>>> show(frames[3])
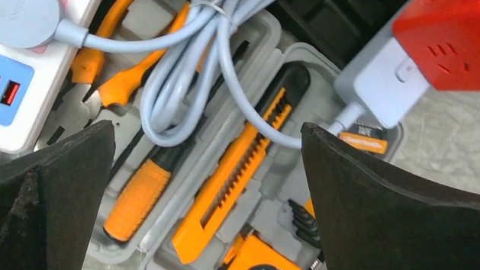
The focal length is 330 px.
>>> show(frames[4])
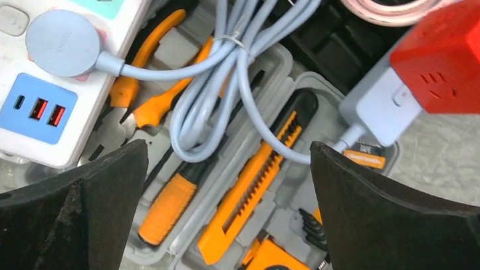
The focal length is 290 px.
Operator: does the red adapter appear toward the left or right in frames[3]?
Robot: right
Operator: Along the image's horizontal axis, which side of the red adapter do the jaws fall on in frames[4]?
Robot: left
